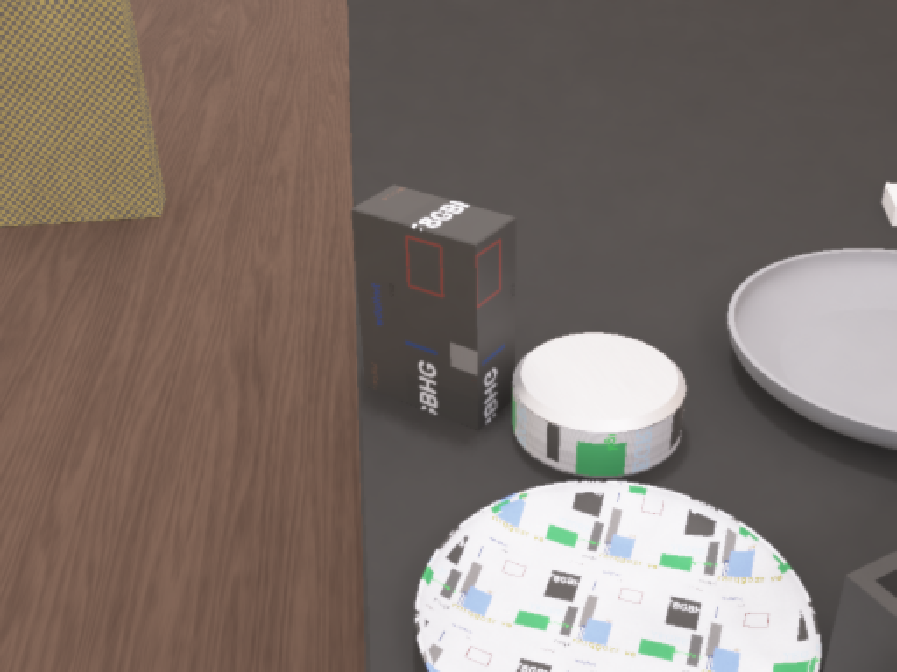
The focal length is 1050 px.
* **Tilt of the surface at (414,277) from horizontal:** 90 degrees
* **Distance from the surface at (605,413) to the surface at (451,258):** 10.3 centimetres
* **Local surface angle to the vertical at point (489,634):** 88 degrees
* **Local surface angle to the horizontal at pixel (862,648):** 90 degrees
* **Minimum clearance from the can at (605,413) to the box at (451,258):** 0.7 centimetres
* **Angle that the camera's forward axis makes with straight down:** 58 degrees
